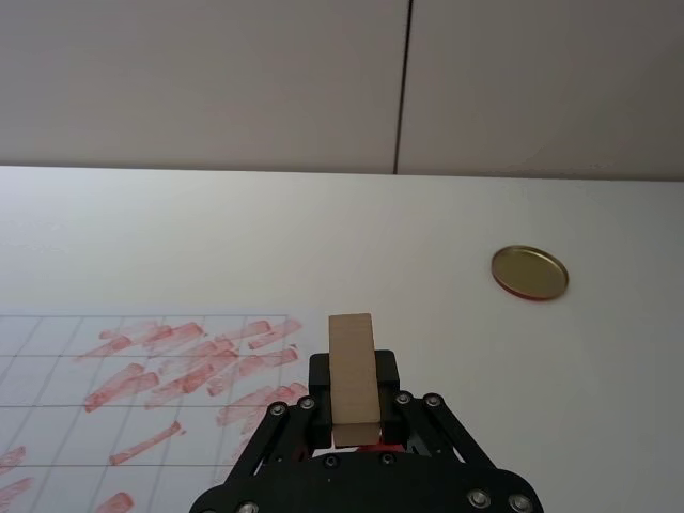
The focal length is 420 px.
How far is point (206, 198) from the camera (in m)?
0.451
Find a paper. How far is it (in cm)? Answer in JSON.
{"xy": [131, 412], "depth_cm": 28.3}
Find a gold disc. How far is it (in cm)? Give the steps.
Pixel: (530, 273)
Edges: (492, 273), (566, 273)
Size in the image = 566 - 492 = 74 px
Physical size ≈ 6.8 cm
Distance = focal length · physical size / size in the image = 420 · 6.8 / 74 = 38.6 cm
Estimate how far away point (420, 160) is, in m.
0.477
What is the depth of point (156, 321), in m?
0.339
